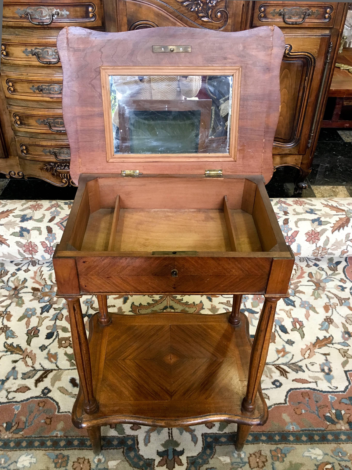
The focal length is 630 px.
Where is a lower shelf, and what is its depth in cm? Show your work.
Pixel: (169, 371)
Edge pixels: (92, 372), (248, 368)
Size in the image = sqrt((248 - 92)^2 + (372 - 368)^2) = 156 px
Actual size ≈ 39.8 cm
Depth = focal length * actual size / size in the image = 630 * 39.8 / 156 = 160.7 cm
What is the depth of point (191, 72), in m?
1.378
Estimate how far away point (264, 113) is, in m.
1.394
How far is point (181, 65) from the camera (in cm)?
136.6
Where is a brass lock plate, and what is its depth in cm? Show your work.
Pixel: (176, 253)
Edge pixels: (151, 253), (197, 253)
Size in the image = 197 - 151 = 46 px
Actual size ≈ 9.0 cm
Depth = focal length * actual size / size in the image = 630 * 9.0 / 46 = 123.3 cm
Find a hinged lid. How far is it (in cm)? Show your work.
Pixel: (172, 99)
Edge pixels: (63, 99), (278, 99)
Size in the image = 278 - 63 = 215 px
Actual size ≈ 47.8 cm
Depth = focal length * actual size / size in the image = 630 * 47.8 / 215 = 140.1 cm
